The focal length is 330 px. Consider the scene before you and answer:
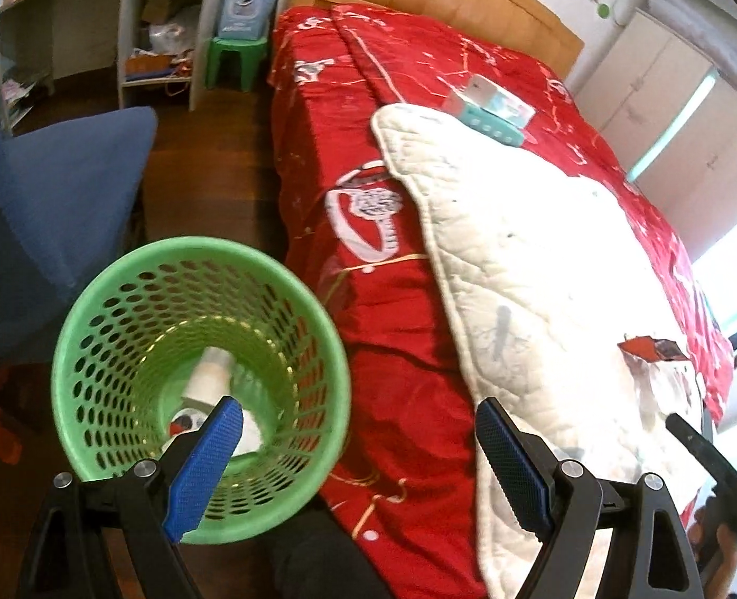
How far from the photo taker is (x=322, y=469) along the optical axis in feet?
0.759

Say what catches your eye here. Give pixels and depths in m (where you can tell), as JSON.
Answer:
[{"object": "green perforated bin", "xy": [198, 394], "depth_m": 0.379}, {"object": "red bedspread", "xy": [384, 299], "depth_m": 0.328}, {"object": "blue chair", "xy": [29, 194]}, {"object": "green stool", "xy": [239, 47], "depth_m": 1.070}]

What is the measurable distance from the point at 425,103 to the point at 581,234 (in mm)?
361

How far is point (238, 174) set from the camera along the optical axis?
0.988 m

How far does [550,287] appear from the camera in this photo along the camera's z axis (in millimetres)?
290

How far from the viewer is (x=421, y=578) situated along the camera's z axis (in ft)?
0.571

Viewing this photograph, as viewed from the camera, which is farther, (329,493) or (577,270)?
(577,270)

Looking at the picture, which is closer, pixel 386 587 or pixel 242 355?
pixel 386 587

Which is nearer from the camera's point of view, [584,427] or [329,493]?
[584,427]

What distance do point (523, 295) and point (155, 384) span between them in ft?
1.566

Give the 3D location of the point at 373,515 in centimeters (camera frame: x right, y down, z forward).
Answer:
(0.5, 17.7, 22.5)

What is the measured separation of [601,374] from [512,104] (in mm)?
511

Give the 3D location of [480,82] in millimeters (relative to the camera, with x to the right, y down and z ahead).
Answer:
(217, -419, 499)

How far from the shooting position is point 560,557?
0.039 metres

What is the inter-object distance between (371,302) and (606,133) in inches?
94.67

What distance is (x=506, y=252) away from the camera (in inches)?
11.69

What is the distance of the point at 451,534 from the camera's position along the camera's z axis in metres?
0.197

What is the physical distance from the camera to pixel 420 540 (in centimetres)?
19.6
